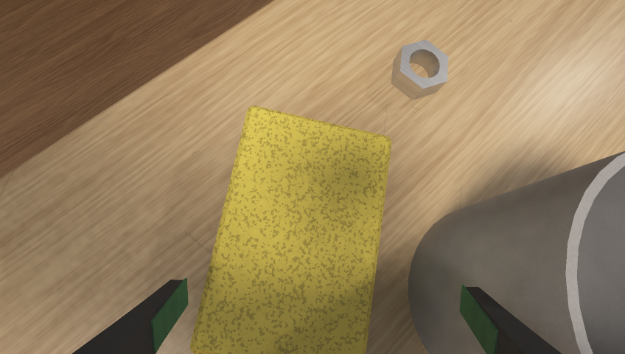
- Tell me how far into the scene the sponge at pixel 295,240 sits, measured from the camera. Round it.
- 0.15 meters
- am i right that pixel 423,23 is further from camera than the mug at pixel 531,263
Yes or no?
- Yes
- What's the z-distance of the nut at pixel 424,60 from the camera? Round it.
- 0.21 meters
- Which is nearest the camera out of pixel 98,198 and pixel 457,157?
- Pixel 98,198
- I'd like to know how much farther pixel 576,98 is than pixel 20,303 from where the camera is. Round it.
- 0.07 meters
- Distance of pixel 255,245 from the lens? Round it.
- 0.15 meters
